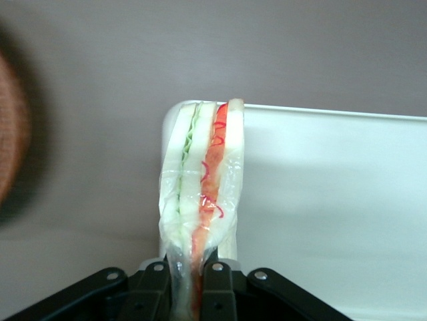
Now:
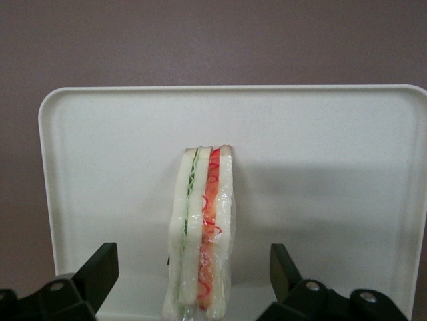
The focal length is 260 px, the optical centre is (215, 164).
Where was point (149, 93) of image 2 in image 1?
[266, 110]
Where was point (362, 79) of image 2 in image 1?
out of view
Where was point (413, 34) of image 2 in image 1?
out of view
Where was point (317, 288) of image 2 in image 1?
on the gripper
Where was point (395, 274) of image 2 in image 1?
out of view
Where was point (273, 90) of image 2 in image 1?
[370, 117]
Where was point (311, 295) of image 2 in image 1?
on the gripper
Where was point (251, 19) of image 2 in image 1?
[360, 57]
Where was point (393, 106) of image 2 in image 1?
out of view
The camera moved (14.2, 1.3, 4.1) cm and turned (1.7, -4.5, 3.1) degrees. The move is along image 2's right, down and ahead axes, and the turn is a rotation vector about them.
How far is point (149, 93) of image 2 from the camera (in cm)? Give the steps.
Same point in image 1: (266, 110)
Lens distortion: small
With the camera's turn undone = (266, 110) rotated by (-1.7, 4.5, -3.1) degrees = (284, 114)
Shift in x = 284 - 149 = 135 px
Pixels from centre = 284 - 215 = 69 px
Depth = (focal length * move right - pixels from centre * move ahead) / shift = (260 * 14.2 - 69 * 4.1) / 135 = (3692 - 282.9) / 135 = 3409.1 / 135 = 25.3 cm
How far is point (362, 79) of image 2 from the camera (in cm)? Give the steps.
Same point in image 1: out of view, so can't triangulate
Depth by eye ~ 22.9 cm
